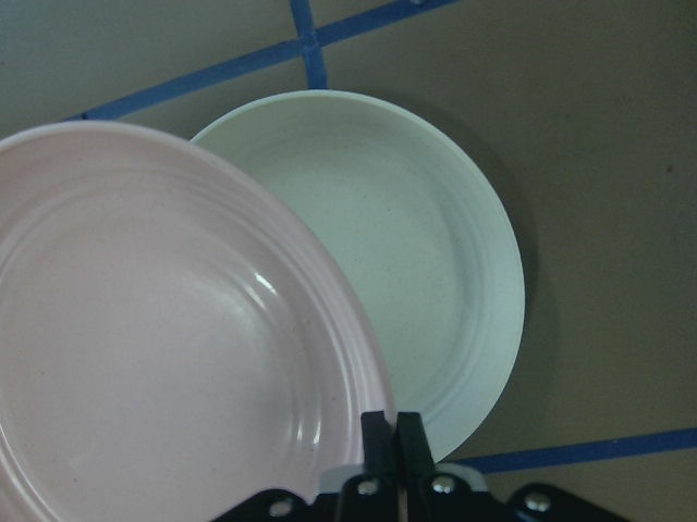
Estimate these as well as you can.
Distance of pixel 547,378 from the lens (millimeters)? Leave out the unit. 257
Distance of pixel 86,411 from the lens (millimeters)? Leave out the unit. 189
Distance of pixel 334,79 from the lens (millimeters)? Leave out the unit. 262
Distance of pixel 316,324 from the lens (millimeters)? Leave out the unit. 172
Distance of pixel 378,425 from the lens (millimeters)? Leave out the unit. 148
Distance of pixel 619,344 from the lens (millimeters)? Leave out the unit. 248
